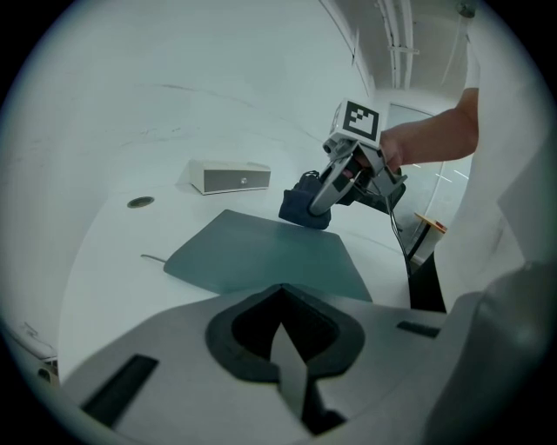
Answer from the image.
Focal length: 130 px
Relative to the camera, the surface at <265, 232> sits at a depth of 19 cm.
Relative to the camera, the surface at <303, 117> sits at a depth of 62 cm.
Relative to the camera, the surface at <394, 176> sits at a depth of 17 cm.
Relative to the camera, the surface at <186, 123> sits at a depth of 29 cm.
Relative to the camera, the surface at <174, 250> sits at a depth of 14 cm.
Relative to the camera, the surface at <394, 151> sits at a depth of 15 cm.
